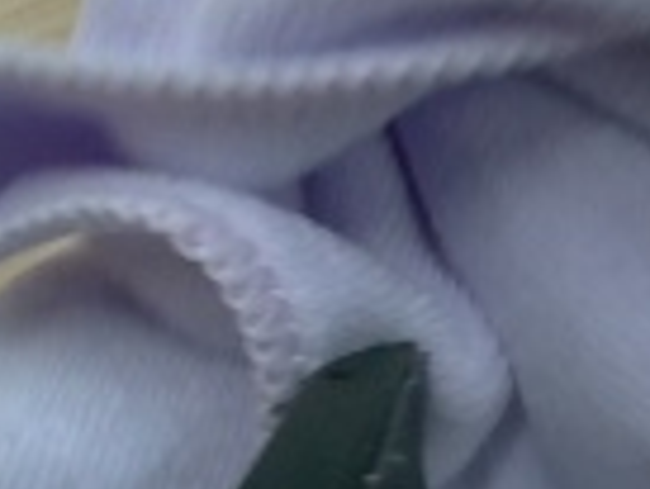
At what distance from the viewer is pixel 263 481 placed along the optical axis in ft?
0.248

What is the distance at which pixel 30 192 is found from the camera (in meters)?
0.109

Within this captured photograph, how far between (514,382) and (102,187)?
45mm

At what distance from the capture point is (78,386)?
0.342 ft

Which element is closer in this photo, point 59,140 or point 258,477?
point 258,477

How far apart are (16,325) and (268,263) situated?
0.029 metres

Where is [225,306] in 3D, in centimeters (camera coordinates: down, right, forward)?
(0.6, -0.9, 10.2)

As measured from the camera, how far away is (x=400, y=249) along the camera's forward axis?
0.109 m

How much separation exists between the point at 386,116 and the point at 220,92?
15 mm

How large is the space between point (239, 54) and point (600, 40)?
0.032 metres

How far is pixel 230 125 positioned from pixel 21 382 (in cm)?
3.2

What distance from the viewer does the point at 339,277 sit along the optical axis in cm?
9.9

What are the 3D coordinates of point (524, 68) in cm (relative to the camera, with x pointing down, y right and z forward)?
(-1.6, 1.9, 9.7)

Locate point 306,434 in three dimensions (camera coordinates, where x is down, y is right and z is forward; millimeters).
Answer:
(15, -1, 83)

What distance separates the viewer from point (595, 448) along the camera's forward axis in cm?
9.6

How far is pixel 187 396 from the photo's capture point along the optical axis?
0.343ft

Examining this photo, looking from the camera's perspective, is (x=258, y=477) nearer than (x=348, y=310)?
Yes

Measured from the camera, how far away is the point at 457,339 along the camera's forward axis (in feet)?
0.340

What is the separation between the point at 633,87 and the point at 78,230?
5.4 cm

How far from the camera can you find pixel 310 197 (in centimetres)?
11.0
